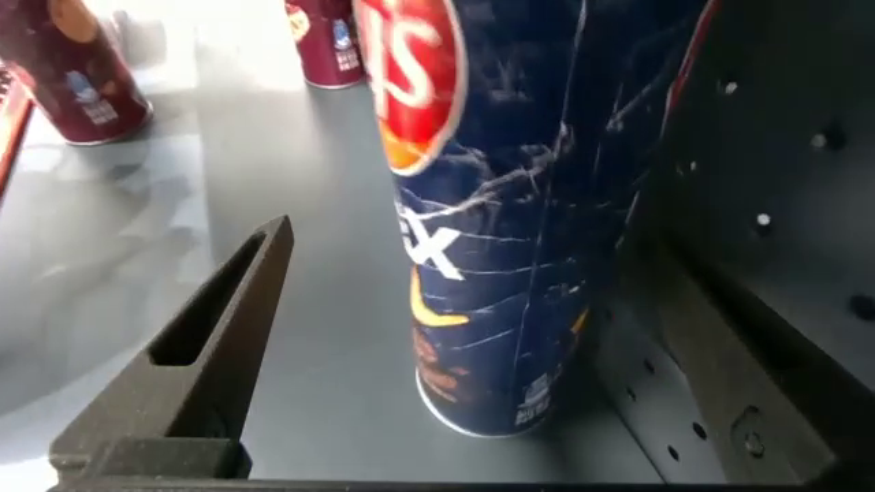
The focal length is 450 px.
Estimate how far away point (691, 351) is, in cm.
9.6
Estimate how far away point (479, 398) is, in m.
0.15
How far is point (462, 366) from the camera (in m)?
0.14
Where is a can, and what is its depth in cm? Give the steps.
Location: (62, 60)
Edges: (29, 92), (107, 38)
Apparent size = sqrt((107 - 29)^2 + (92 - 38)^2) = 95 px
Real size: about 6.2 cm
Depth = focal length * real size / apparent size = 450 * 6.2 / 95 = 29.4 cm
